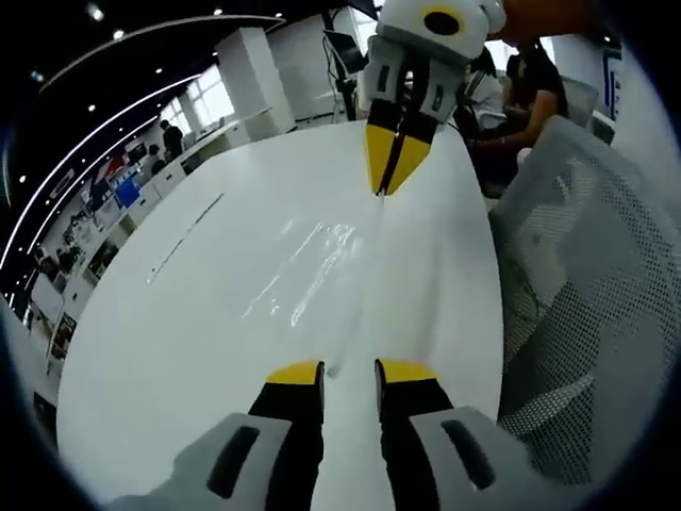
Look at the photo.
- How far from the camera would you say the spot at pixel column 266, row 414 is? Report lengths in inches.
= 2.5
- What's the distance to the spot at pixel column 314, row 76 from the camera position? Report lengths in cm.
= 363.1
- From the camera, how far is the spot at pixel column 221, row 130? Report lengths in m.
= 2.715
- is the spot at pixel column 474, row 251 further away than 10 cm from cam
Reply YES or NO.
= YES
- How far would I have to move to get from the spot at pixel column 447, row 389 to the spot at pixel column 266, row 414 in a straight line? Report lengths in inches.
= 5.7
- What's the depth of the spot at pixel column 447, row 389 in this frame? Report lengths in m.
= 0.143
